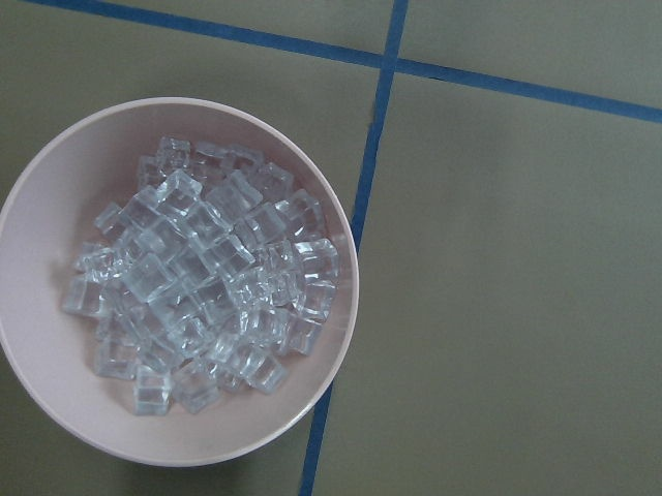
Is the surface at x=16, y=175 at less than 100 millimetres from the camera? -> no
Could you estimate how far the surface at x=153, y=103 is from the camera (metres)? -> Close to 0.255 metres.
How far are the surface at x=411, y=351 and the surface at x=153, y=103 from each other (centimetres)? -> 24.1 centimetres or so.
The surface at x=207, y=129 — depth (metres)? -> The camera is 0.286 metres from the surface at x=207, y=129.
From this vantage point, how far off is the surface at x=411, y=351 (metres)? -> About 0.357 metres from the camera.
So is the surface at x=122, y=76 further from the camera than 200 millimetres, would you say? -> yes
